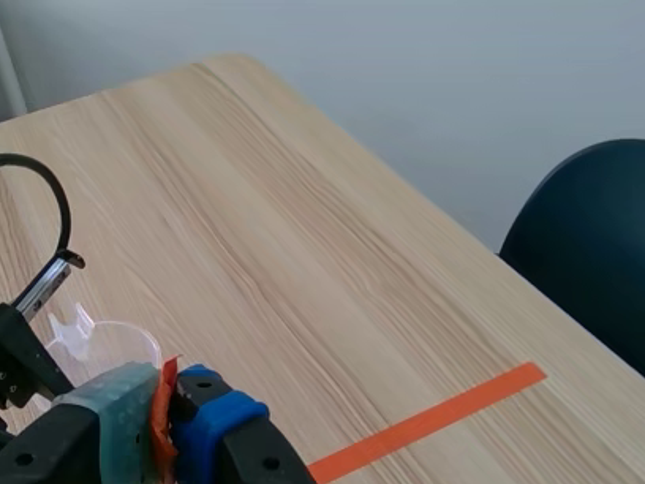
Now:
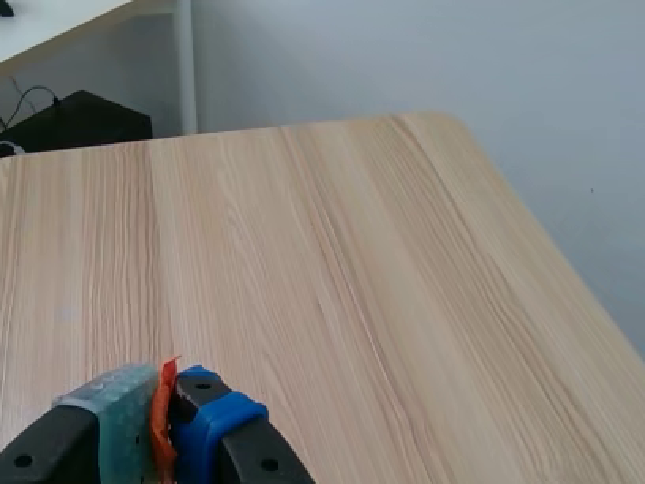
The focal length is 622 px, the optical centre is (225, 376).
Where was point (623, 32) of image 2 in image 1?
out of view
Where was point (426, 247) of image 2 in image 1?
[243, 157]
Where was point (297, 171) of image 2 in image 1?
[123, 124]
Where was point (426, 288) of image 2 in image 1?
[250, 187]
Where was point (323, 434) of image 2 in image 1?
[190, 312]
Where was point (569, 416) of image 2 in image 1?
[380, 250]
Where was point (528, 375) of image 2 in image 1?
[343, 229]
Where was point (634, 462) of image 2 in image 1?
[433, 268]
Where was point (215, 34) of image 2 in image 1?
[25, 35]
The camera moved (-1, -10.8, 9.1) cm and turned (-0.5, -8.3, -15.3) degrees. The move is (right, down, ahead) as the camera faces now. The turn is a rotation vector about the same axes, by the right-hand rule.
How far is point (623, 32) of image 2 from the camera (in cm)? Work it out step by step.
Same point in image 1: out of view, so can't triangulate
Depth by eye ≈ 78.0 cm
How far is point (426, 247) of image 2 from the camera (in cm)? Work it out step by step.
Same point in image 1: (243, 157)
Lens distortion: small
With the camera's turn undone = (243, 157) rotated by (0.5, 8.3, 15.3) degrees = (393, 171)
Parallax in y = 171 − 247 = -76 px
Pixels from centre = 171 − 376 = -205 px
Depth = (focal length × move down − pixels from centre × move ahead) ÷ parallax = (622 × (-10.8) − (-205) × 9.1) ÷ (-76) = (-6717.6 − (-1865.5)) ÷ (-76) = -4852.1 ÷ (-76) = 63.8 cm
